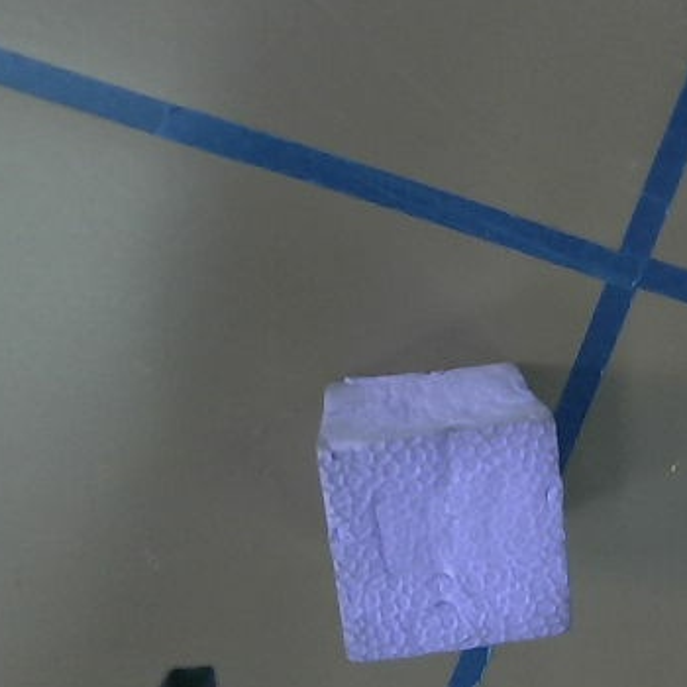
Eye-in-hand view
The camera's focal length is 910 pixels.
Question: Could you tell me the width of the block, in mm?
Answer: 57 millimetres

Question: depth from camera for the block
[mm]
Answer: 220 millimetres

